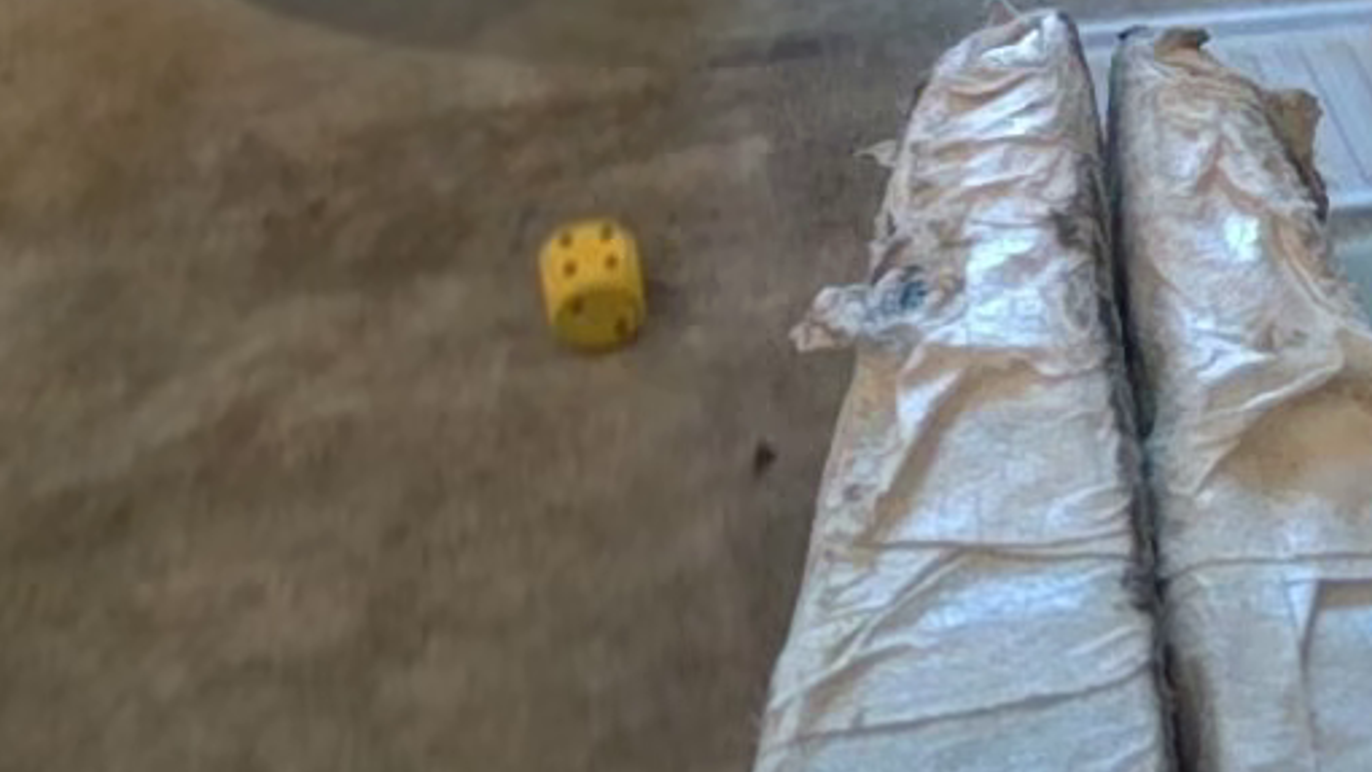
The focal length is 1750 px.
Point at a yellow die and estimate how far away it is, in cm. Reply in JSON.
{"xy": [598, 291], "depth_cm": 92.2}
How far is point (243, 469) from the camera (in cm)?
88.8
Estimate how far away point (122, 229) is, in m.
1.005
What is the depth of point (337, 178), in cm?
103.9
